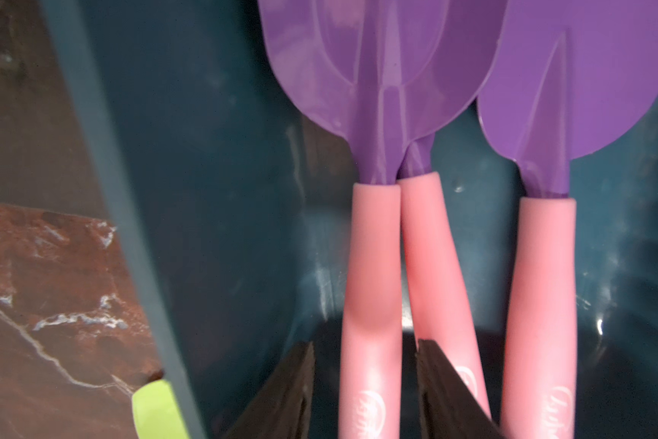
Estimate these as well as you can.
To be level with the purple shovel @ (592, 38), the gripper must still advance 1.2 in.
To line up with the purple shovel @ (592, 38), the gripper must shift right.
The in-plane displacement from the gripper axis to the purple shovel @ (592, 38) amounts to 2.8 in right and 3.8 in up.
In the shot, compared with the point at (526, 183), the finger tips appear lower.
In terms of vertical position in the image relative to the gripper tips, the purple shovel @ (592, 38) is further up.
